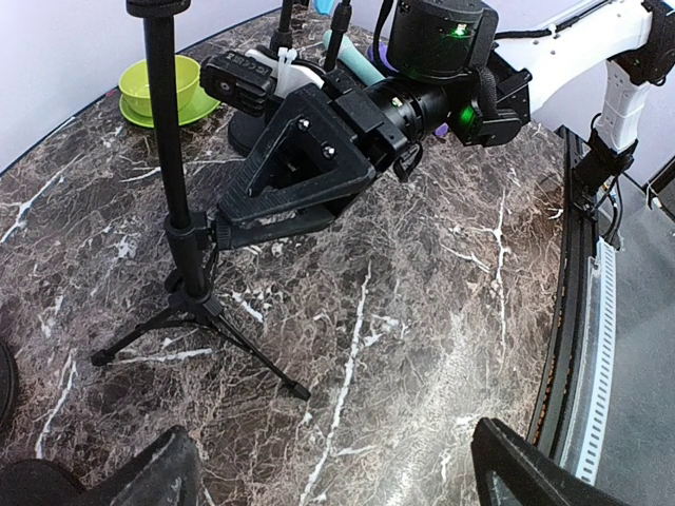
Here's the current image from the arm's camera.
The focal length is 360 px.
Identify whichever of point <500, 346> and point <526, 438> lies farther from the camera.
point <500, 346>

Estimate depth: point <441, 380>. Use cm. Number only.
32.7

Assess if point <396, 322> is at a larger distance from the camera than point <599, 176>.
no

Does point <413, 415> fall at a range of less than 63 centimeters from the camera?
yes

